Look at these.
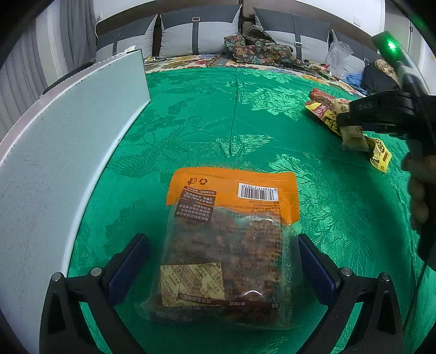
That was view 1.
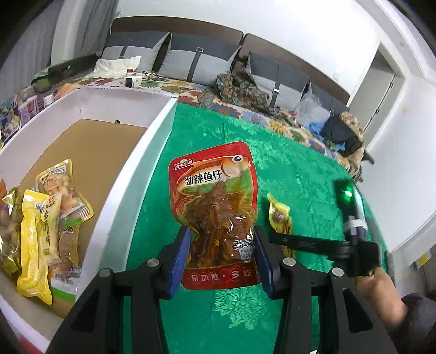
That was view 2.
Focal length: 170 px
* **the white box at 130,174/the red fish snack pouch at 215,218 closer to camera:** The red fish snack pouch
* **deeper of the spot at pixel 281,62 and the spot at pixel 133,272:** The spot at pixel 281,62
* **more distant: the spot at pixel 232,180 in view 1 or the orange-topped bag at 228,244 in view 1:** The spot at pixel 232,180 in view 1
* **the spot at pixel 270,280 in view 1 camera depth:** 9 centimeters
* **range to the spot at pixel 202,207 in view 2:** 13 centimeters
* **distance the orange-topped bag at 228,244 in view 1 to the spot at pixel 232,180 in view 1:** 6 centimeters
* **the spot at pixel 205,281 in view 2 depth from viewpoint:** 11 centimeters
